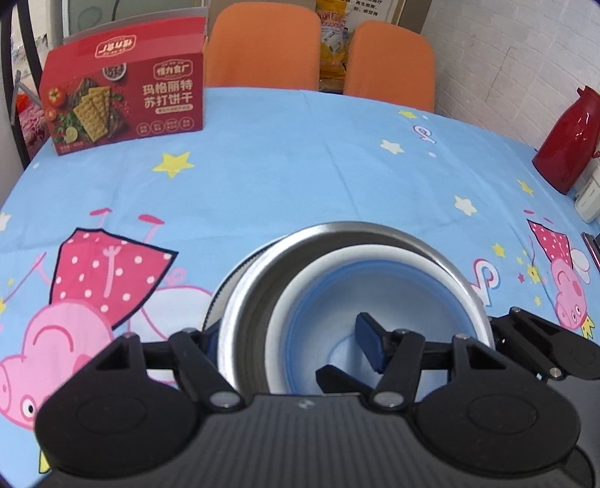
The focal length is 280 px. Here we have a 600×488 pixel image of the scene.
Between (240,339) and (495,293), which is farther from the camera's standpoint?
(495,293)

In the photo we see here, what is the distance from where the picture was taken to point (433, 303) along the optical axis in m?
0.14

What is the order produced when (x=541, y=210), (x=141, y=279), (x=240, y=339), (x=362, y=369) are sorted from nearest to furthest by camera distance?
(x=240, y=339) < (x=362, y=369) < (x=141, y=279) < (x=541, y=210)

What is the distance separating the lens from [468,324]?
0.413ft

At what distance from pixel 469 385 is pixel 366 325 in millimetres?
70

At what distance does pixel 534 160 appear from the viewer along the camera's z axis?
1.714 ft

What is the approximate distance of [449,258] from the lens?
259 millimetres

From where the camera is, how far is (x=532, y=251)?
0.30 m

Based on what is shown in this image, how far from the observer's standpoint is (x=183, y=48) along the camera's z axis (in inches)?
8.96

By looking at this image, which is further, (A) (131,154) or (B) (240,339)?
(A) (131,154)

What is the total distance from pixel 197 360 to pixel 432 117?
23.63 inches

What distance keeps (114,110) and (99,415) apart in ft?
1.14

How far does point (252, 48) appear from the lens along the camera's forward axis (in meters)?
0.67

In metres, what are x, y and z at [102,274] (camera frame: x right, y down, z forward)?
(-0.165, 0.020, 0.178)

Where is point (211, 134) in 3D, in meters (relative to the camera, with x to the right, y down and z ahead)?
(-0.123, -0.146, 0.318)

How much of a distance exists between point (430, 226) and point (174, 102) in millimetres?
330

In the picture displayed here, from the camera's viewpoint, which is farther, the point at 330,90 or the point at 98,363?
the point at 330,90

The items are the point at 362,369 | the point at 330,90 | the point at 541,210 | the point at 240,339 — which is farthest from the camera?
the point at 330,90

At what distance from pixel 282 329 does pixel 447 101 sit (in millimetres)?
1245

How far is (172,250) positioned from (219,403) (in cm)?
17.8

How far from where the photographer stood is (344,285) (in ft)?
0.45

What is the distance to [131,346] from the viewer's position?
0.256 ft

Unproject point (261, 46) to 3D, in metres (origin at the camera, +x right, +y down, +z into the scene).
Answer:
(-0.144, -0.613, 0.672)
